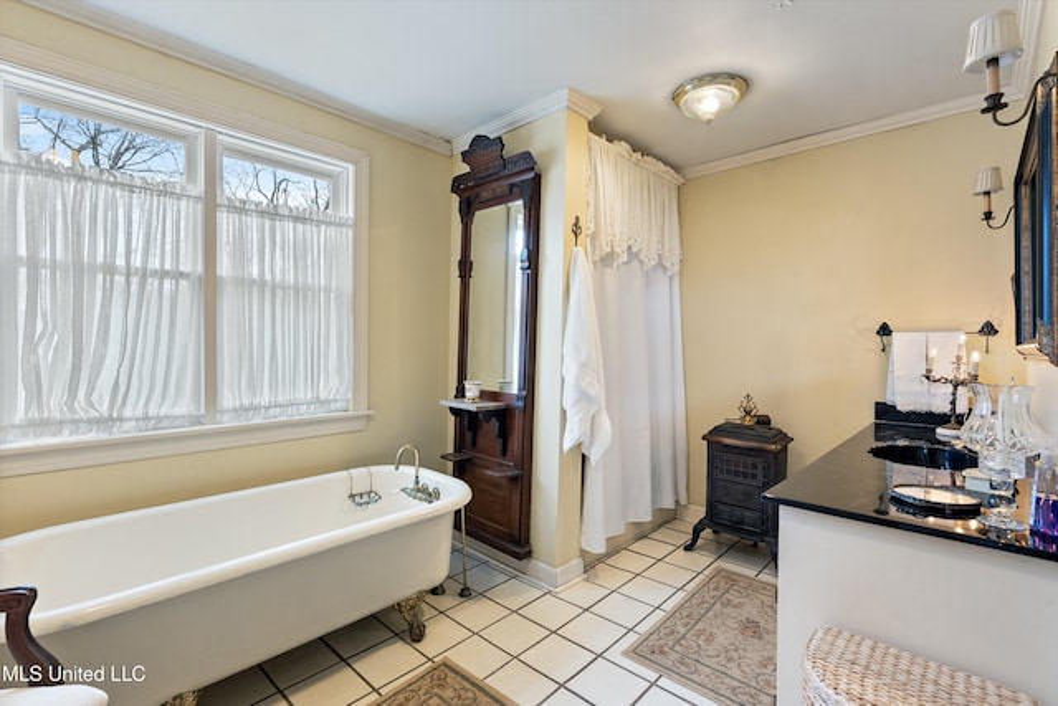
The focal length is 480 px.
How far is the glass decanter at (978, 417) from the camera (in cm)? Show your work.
Opposite edges: (986, 384), (973, 451)
True span ~ 20.3 cm
Apparent span = sqrt((986 - 973)**2 + (451 - 384)**2) = 68 px
Depth = focal length * true span / apparent span = 480 * 20.3 / 68 = 143.3 cm
